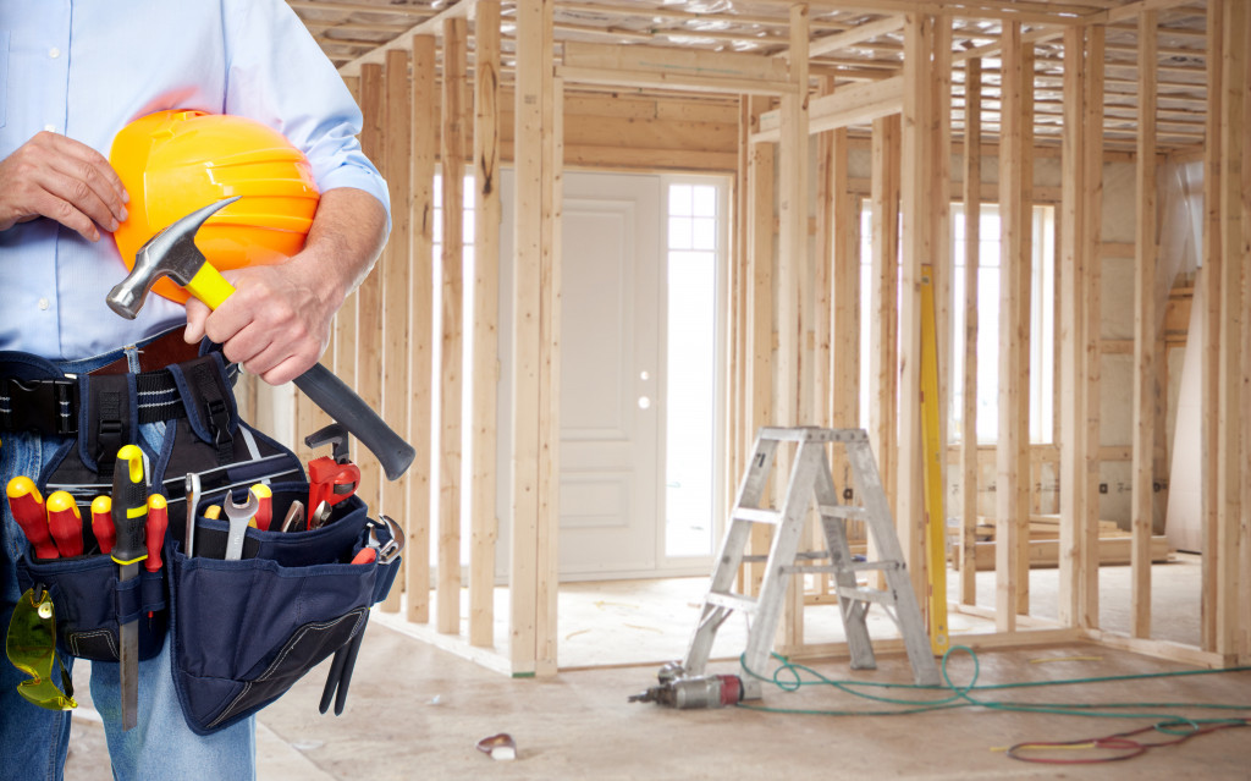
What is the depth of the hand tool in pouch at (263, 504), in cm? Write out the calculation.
Edge pixels: (260, 483), (262, 530)
Actual size parallel to the image plane ≈ 4.0 cm
Apparent size = √((262 - 260)² + (530 - 483)²) = 47 px
Focal length ≈ 1220 px
Depth = focal length × actual size / apparent size = 1220 × 4.0 / 47 = 103.8 cm
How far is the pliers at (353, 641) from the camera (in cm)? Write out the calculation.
Edge pixels: (393, 519), (318, 710)
Actual size parallel to the image plane ≈ 19.2 cm
Apparent size = √((393 - 318)² + (710 - 519)²) = 205 px
Depth = focal length × actual size / apparent size = 1220 × 19.2 / 205 = 114.3 cm
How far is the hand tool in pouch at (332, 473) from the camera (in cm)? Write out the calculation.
Edge pixels: (329, 424), (334, 506)
Actual size parallel to the image plane ≈ 7.3 cm
Apparent size = √((334 - 329)² + (506 - 424)²) = 82 px
Depth = focal length × actual size / apparent size = 1220 × 7.3 / 82 = 108.6 cm
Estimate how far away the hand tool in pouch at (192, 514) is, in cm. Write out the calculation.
Edge pixels: (193, 472), (193, 556)
Actual size parallel to the image plane ≈ 6.9 cm
Apparent size = 556 - 472 = 84 px
Depth = focal length × actual size / apparent size = 1220 × 6.9 / 84 = 100.2 cm
